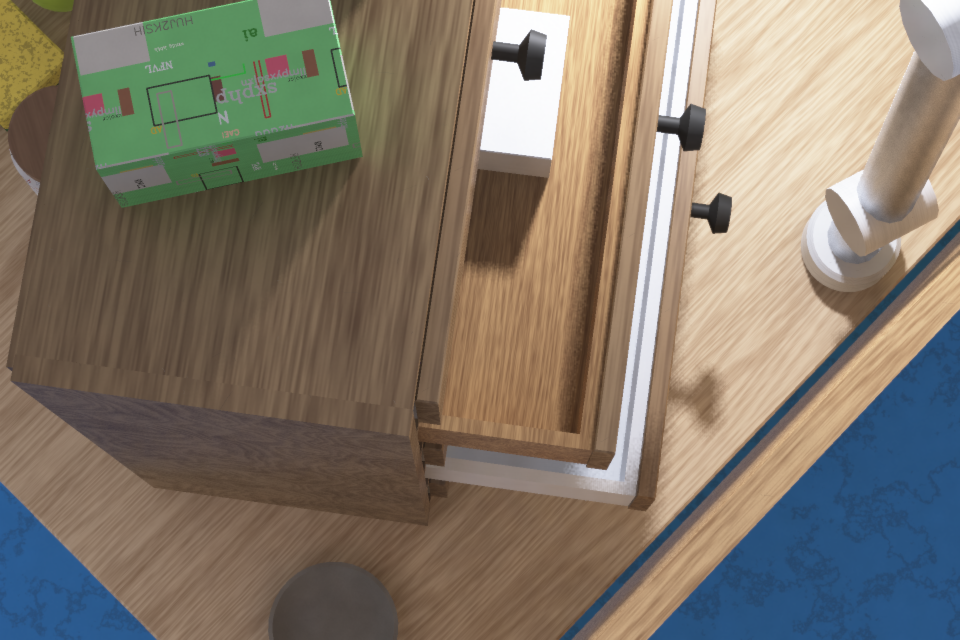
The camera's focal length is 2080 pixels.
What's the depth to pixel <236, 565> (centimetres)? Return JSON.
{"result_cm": 148}

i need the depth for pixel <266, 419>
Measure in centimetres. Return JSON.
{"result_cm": 103}

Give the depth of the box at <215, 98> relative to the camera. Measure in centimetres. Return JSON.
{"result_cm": 97}

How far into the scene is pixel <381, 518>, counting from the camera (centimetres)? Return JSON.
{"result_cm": 148}

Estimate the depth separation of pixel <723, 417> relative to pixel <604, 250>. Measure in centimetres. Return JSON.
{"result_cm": 34}

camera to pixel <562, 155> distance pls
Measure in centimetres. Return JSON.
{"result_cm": 123}

